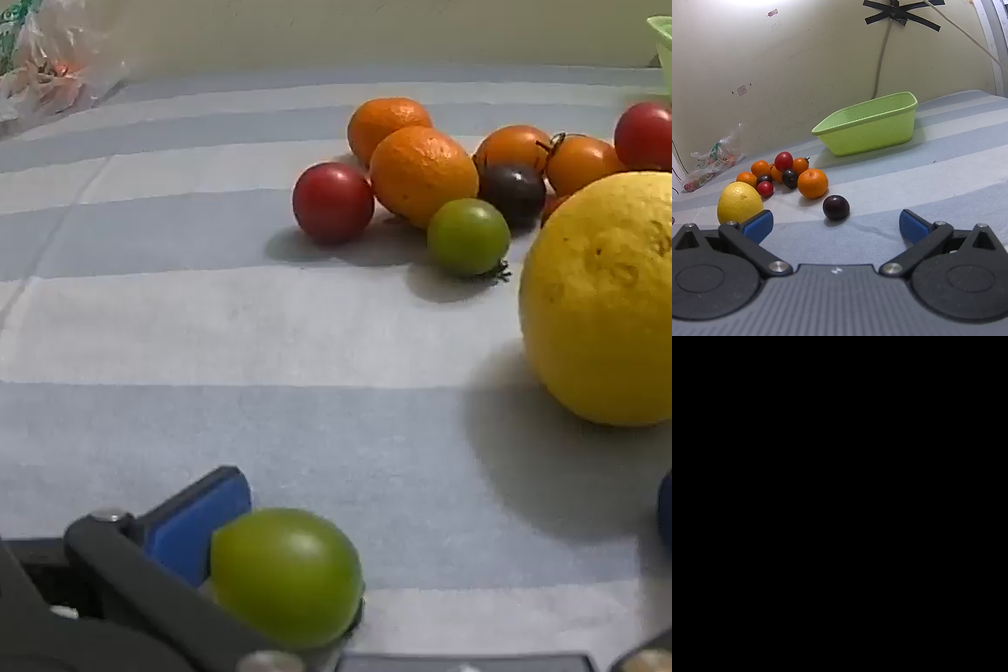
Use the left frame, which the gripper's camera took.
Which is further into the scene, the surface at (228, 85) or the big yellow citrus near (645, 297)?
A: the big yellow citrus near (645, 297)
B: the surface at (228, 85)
B
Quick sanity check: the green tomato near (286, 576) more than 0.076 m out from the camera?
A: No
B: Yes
B
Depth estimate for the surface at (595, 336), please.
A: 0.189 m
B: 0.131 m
B
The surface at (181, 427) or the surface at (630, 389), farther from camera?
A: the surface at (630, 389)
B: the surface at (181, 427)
B
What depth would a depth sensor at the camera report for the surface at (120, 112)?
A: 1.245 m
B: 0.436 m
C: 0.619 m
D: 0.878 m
B
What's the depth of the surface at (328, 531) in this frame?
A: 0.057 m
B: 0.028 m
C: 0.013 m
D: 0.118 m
D
